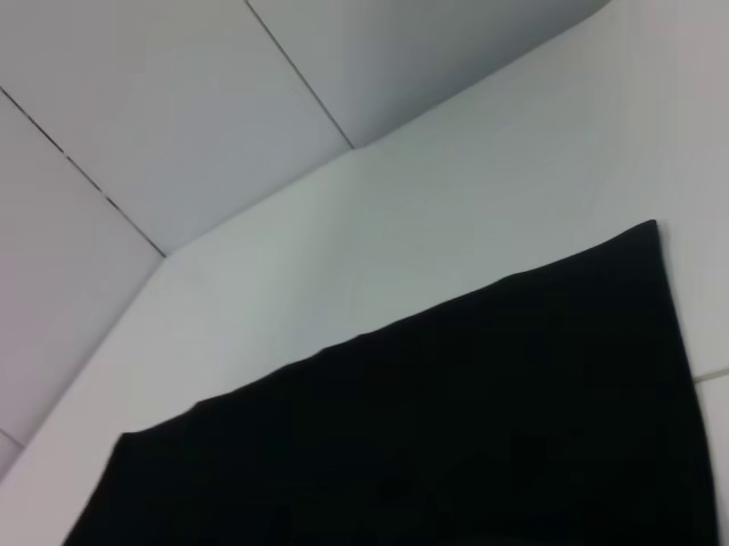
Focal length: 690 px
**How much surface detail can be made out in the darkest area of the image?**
almost none, it's nearly pure black

**State how much farther from the camera pixel x=501, y=275 is than the spot located at x=456, y=431.**
107 mm

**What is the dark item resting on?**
a white surface

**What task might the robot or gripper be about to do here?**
possibly handling or folding cloth

**Can you estimate how far the spot located at x=456, y=431 is from pixel x=93, y=312?**
772 mm

